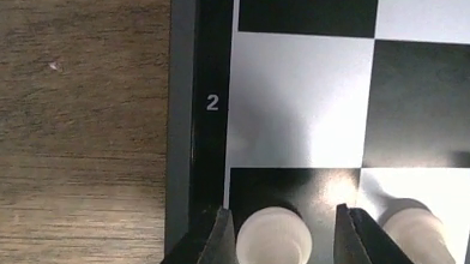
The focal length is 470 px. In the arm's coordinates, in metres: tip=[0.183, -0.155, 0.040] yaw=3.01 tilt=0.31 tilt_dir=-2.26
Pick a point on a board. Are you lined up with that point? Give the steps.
Board: at (415, 13)
Going straight down, the gripper lands at: (275, 205)
Offset right in the image ~ 0.035 m
Offset up in the image ~ 0.043 m
Image right, in the arm's axes = (cos(yaw), sin(yaw)) = (cos(3.01), sin(3.01)) = (-0.991, 0.131)
Image up, in the arm's axes = (-sin(yaw), cos(yaw)) = (-0.131, -0.991)
Move = offset right * image right + offset up * image up = 0.035 * (-0.991, 0.131) + 0.043 * (-0.131, -0.991) = (-0.040, -0.038) m
Goal = tip + move = (0.183, -0.155) + (-0.040, -0.038) = (0.143, -0.193) m
Length of the move = sqrt((-0.040)**2 + (-0.038)**2) = 0.055 m
Lined up (within 0.02 m)? 0.055 >= 0.02, so no
